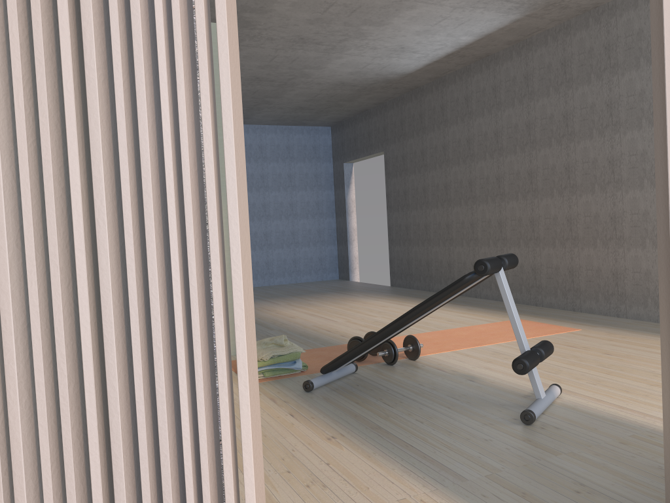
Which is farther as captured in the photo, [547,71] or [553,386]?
[547,71]

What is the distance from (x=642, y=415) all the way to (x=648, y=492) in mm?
816

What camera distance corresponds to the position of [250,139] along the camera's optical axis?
32.4ft

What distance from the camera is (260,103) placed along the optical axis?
8.27 meters

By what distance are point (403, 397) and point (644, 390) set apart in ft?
4.12

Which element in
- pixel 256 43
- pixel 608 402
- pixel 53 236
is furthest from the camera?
pixel 256 43

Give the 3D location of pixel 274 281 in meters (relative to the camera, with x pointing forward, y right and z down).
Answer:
(10.10, -1.05, 0.52)

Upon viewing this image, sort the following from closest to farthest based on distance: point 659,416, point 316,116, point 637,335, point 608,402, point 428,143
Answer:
point 659,416, point 608,402, point 637,335, point 428,143, point 316,116

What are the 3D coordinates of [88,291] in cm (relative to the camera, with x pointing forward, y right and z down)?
(76, -32, 5)

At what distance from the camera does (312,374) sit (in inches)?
147

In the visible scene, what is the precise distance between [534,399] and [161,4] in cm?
274

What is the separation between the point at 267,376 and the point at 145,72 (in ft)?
10.0

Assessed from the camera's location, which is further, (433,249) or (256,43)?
(433,249)

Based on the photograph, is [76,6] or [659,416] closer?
[76,6]

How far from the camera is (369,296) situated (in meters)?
7.74

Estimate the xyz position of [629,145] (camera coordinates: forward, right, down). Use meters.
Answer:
(4.96, 2.52, -0.90)

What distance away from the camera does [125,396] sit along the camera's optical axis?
794 mm

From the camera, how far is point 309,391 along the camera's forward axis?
330cm

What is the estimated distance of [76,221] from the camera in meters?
0.75

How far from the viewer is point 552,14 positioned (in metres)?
5.27

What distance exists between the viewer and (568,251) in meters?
5.64

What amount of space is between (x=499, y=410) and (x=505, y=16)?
152 inches

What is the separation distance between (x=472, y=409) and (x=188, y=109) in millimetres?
2432
